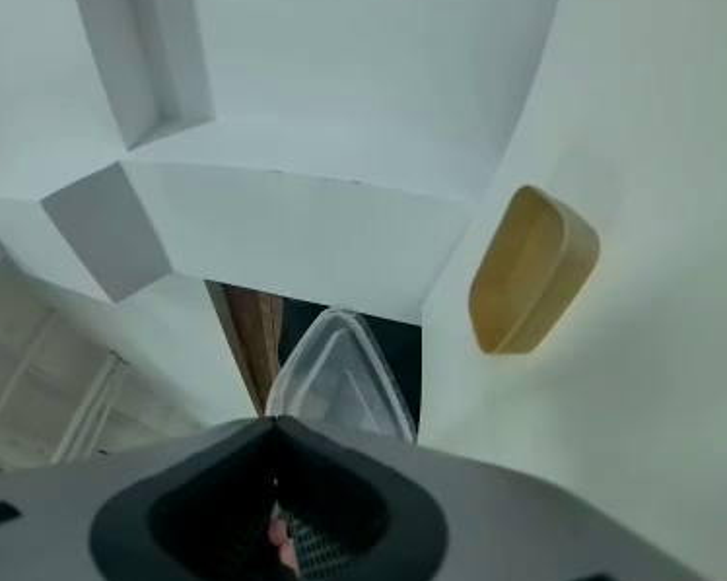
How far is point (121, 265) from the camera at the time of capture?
0.603 metres

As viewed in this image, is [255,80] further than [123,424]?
No

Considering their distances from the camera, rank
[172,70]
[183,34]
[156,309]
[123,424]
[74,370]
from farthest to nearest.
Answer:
[123,424]
[74,370]
[156,309]
[172,70]
[183,34]

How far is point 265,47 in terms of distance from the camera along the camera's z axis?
440 millimetres

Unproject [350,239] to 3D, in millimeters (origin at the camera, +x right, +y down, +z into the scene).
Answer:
(-23, -101, 590)

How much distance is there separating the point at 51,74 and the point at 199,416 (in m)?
4.357

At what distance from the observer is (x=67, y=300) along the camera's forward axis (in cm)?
128.4

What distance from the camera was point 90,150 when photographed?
17.18 inches

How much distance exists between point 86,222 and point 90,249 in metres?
0.082

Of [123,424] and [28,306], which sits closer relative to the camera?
[28,306]

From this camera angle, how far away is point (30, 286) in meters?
1.217

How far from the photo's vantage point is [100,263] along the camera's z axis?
0.547 metres

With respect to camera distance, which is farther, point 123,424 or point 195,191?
point 123,424

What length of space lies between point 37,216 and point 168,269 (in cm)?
39.2

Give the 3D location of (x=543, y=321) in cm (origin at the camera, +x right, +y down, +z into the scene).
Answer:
(17.4, 3.0, 27.9)

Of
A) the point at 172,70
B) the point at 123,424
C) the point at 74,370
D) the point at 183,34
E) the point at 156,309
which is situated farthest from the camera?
the point at 123,424

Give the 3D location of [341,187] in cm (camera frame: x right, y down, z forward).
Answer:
(-3.4, -17.7, 49.2)

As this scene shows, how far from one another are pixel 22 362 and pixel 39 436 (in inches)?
34.01

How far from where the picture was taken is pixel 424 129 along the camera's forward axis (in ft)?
1.878

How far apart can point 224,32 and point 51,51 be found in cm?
35.7

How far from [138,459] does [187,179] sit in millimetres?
580

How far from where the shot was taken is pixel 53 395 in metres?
1.574

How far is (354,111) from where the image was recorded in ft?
1.807
